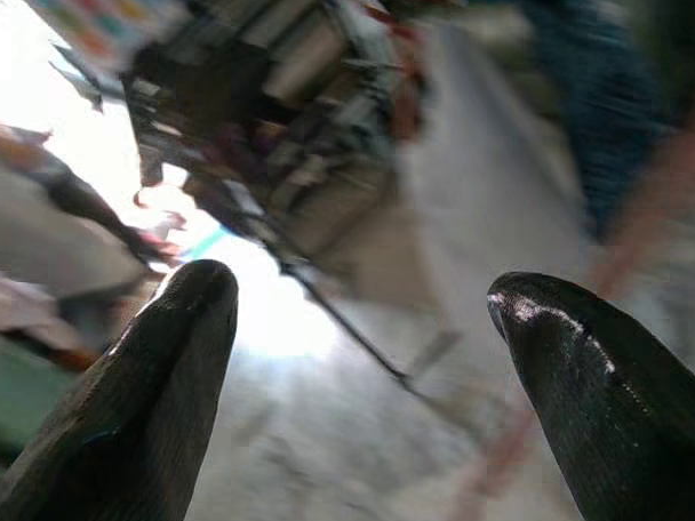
the surface at (x=557, y=353) depth value (metres): 0.08
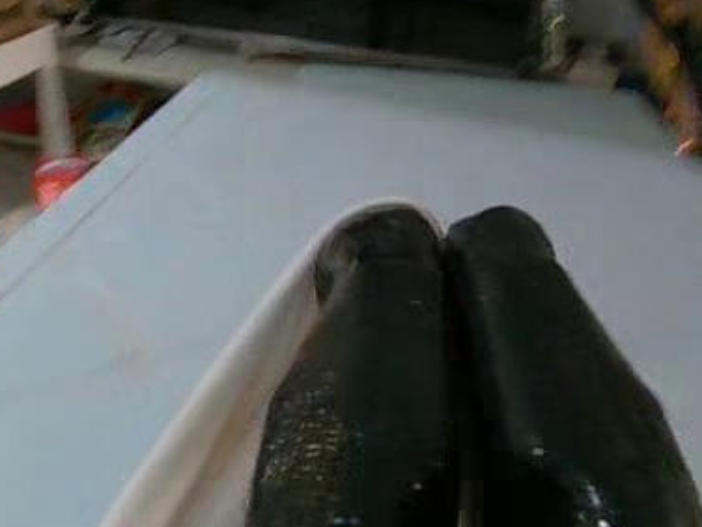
the surface at (x=12, y=494) depth value (metres): 0.35
